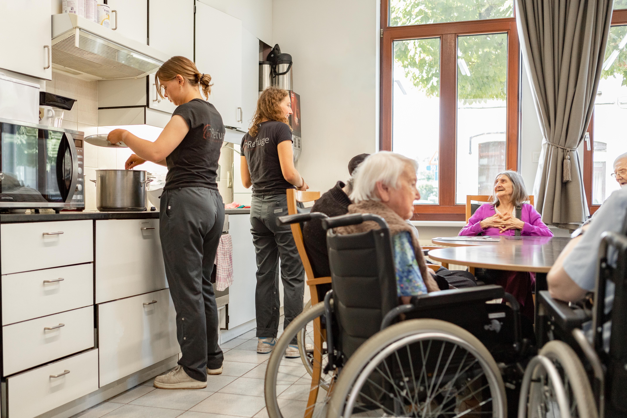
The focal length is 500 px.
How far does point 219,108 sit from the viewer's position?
3.43m

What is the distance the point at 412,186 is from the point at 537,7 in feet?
10.7

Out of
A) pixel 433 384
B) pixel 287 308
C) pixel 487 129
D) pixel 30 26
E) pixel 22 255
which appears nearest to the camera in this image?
pixel 433 384

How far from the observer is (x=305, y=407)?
2041 millimetres

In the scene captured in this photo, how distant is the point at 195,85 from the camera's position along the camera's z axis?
7.58 ft

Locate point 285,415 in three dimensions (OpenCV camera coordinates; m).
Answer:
(-0.11, 0.81, 1.96)

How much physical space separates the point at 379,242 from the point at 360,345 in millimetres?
269

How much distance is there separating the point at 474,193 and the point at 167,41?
2762 mm

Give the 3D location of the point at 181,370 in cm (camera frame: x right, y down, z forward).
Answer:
(-61, 74, 229)

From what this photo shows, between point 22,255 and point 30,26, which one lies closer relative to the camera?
point 22,255

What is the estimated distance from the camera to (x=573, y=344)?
3.53 ft

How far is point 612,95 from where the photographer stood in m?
3.99

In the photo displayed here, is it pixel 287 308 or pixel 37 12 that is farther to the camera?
pixel 287 308

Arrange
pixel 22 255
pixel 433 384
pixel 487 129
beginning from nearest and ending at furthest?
pixel 433 384 → pixel 22 255 → pixel 487 129

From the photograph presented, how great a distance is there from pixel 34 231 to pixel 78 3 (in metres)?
1.12

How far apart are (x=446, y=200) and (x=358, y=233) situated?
327cm

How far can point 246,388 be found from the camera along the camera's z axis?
2.25 m

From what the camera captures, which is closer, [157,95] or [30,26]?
[30,26]

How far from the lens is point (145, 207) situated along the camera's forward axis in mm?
2473

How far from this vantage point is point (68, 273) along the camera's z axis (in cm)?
190

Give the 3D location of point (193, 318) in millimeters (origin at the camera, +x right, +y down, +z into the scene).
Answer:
(-536, 489, 2232)

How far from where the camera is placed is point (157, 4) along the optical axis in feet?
9.34

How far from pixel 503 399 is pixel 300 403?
1.10 m
